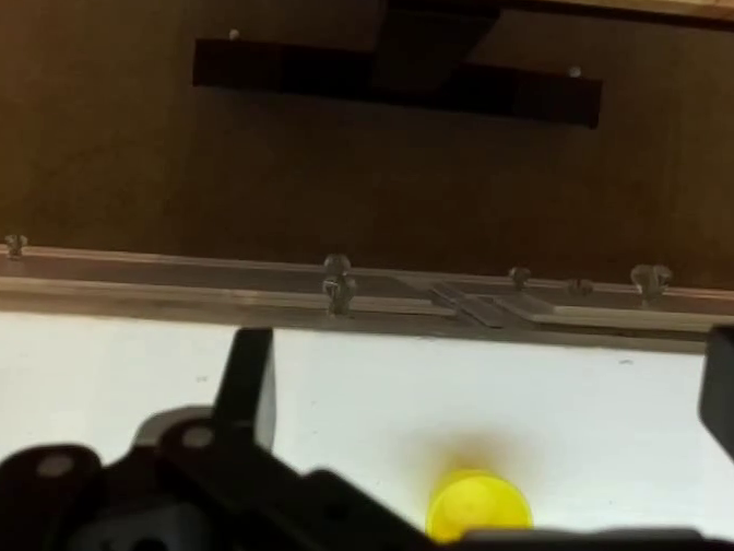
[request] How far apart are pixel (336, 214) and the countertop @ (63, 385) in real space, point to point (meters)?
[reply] I get 0.91 m.
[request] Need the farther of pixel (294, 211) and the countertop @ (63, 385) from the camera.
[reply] Pixel (294, 211) is the farther one.
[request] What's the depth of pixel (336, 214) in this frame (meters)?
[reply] 1.35 m from the camera.
